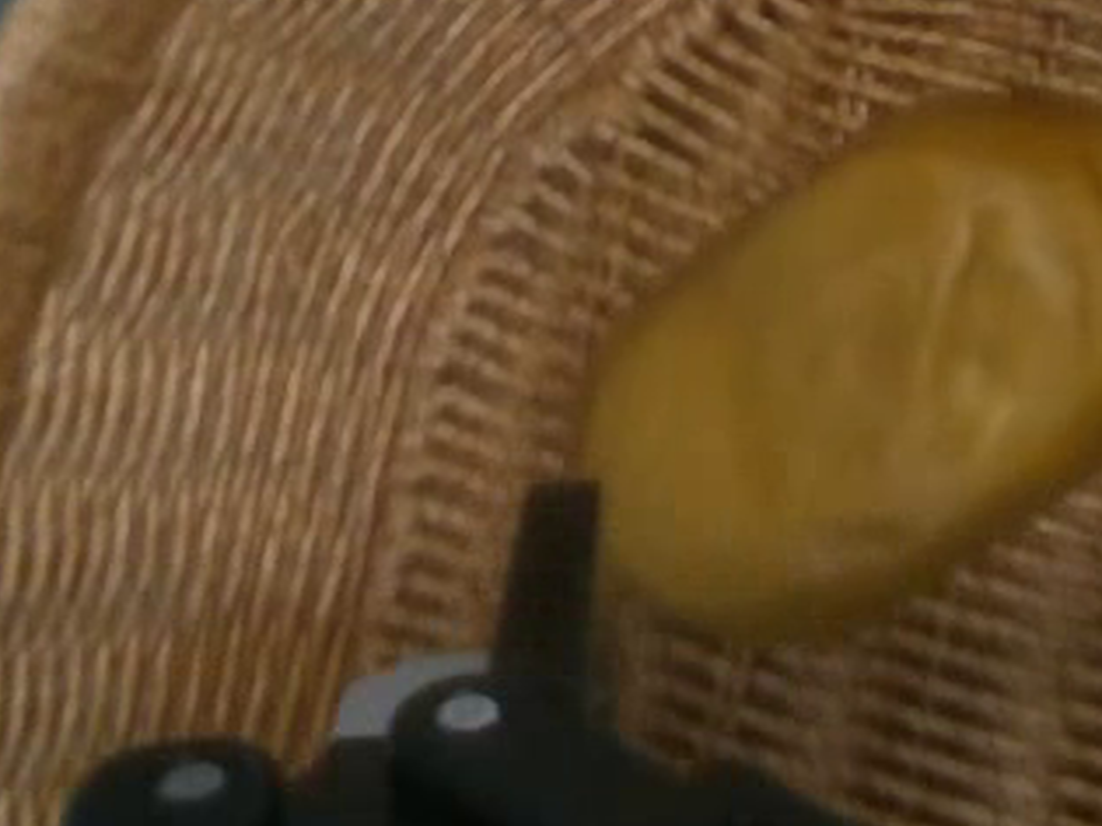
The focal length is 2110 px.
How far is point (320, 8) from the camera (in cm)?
30.9
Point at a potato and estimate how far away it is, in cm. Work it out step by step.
Pixel: (904, 362)
Endpoints: (780, 200), (1013, 533)
Span in pixels = sqrt((1013 - 780)**2 + (533 - 200)**2) = 406 px
Real span ~ 4.9 cm
Depth = focal length * real span / span in pixels = 2110 * 4.9 / 406 = 25.5 cm
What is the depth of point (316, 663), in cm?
32.5
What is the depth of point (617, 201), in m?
0.323
